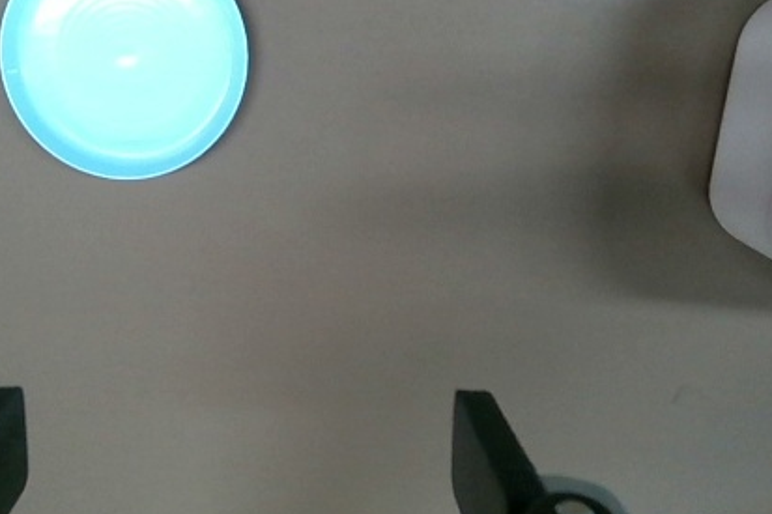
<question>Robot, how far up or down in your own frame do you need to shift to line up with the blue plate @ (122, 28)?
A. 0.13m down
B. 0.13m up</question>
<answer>B</answer>
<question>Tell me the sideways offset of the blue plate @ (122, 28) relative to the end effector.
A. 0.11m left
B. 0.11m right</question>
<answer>A</answer>
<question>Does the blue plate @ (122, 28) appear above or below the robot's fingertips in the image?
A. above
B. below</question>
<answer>A</answer>
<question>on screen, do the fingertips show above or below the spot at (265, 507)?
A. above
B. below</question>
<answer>A</answer>
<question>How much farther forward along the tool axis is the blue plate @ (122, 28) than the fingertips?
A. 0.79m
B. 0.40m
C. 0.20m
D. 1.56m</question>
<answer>B</answer>
